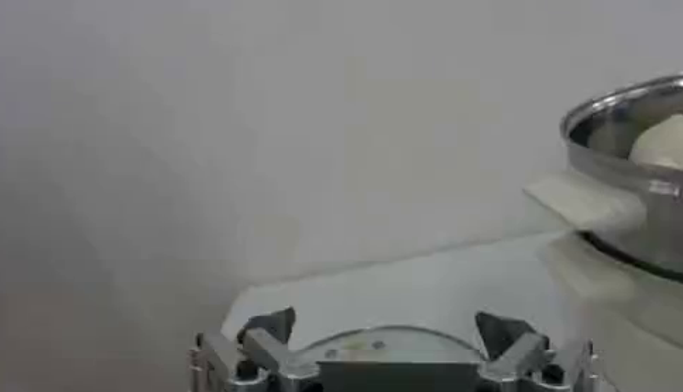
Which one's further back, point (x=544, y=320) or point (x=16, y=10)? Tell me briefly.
Ranking point (x=544, y=320) and point (x=16, y=10) by depth, the farther comes out as point (x=16, y=10).

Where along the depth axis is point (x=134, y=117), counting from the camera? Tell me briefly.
Along the camera's viewing axis, point (x=134, y=117) is 0.672 meters out.

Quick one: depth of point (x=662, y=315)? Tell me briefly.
In this image, the depth of point (x=662, y=315) is roughly 0.302 meters.

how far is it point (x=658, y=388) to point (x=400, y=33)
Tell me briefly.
The Euclidean distance from point (x=658, y=388) to point (x=400, y=33) measures 0.465 meters.

